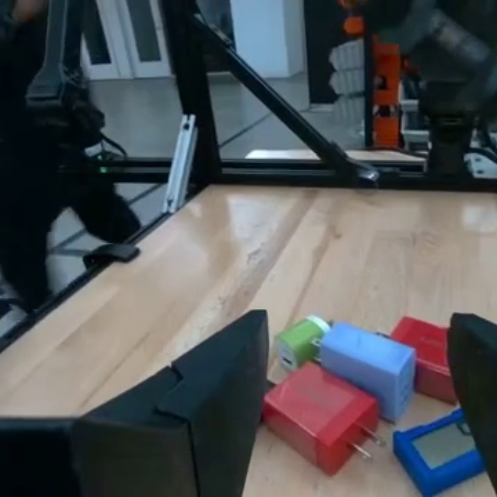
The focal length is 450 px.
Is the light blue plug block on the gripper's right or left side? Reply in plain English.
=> Confirmed: right.
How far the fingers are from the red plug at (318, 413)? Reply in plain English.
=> 169mm from the fingertips.
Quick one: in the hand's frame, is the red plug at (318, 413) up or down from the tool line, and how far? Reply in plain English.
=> Move the gripper 124mm down.
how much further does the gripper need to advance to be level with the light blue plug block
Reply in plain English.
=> 137mm from the fingertips.
